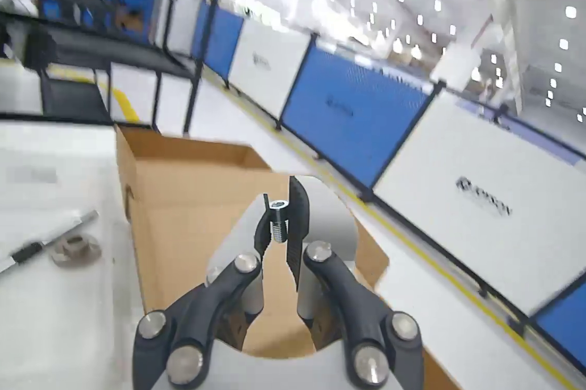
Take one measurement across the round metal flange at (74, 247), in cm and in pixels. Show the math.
Actual span ≈ 4.1 cm
Edges: (73, 234), (77, 267)
Span in pixels = √((77 - 73)² + (267 - 234)²) = 33 px
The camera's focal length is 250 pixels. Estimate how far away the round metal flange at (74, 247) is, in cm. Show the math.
Depth = focal length × actual span / span in pixels = 250 × 4.1 / 33 = 31.1 cm
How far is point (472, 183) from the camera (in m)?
1.600
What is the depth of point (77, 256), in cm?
30.2
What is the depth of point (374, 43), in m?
5.514
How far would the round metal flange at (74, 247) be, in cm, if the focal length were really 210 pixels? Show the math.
Depth = focal length × actual span / span in pixels = 210 × 4.1 / 33 = 26.1 cm
